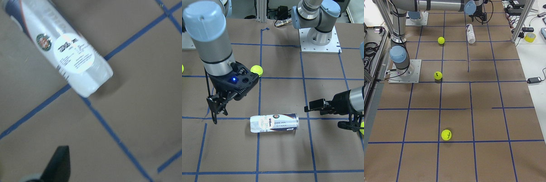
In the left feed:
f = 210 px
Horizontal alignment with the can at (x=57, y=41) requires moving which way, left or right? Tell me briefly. Left, that's it.
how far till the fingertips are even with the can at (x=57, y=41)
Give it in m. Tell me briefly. The can at (x=57, y=41): 0.188 m.
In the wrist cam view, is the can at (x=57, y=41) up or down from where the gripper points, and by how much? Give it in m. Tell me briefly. About 0.091 m up.
